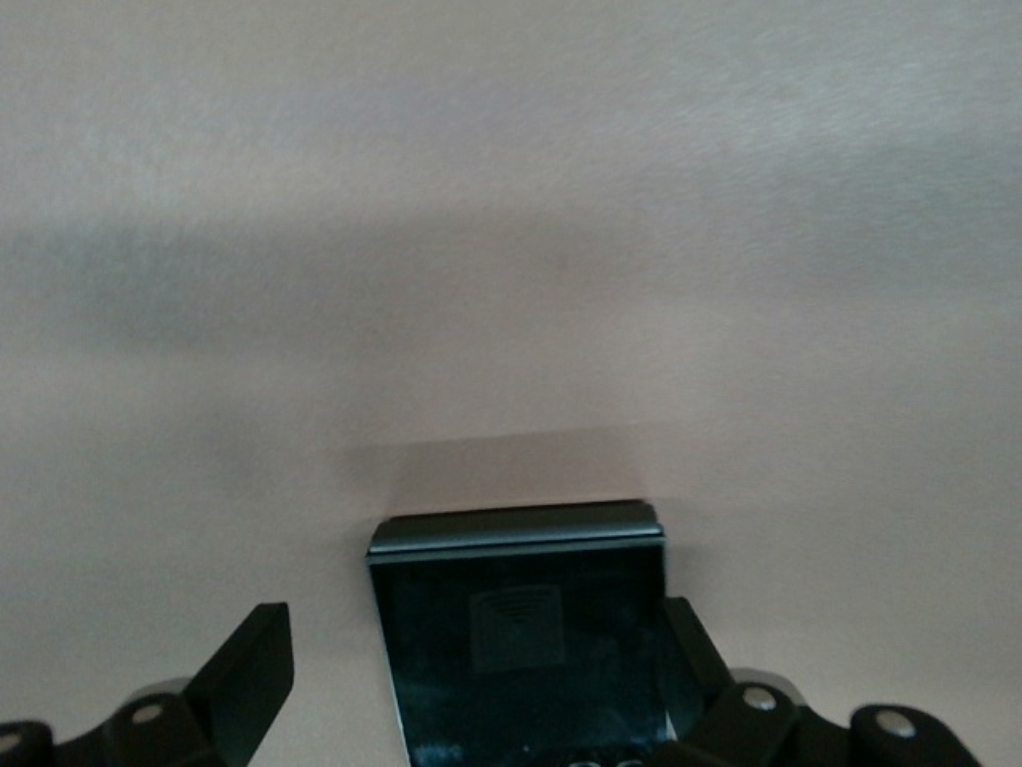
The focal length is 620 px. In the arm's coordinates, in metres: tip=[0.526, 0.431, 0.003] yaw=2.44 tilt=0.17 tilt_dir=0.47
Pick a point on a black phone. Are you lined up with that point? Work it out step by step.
Black phone: at (519, 641)
Spot straight below the gripper: (474, 611)
Gap right in the image ≈ 0.013 m
Gap up in the image ≈ 0.000 m
Image right, in the arm's axes = (cos(yaw), sin(yaw)) = (cos(2.44), sin(2.44)) = (-0.764, 0.645)
Image up, in the arm's axes = (-sin(yaw), cos(yaw)) = (-0.645, -0.764)
Move = gap right * image right + gap up * image up = 0.013 * (-0.764, 0.645) + 0.000 * (-0.645, -0.764) = (-0.010, 0.008) m
Goal = tip + move = (0.526, 0.431) + (-0.010, 0.008) = (0.516, 0.439) m
Distance to move = sqrt((-0.010)^2 + 0.008^2) = 0.013 m
Lined up (within 0.02 m)? 0.013 < 0.02, so yes
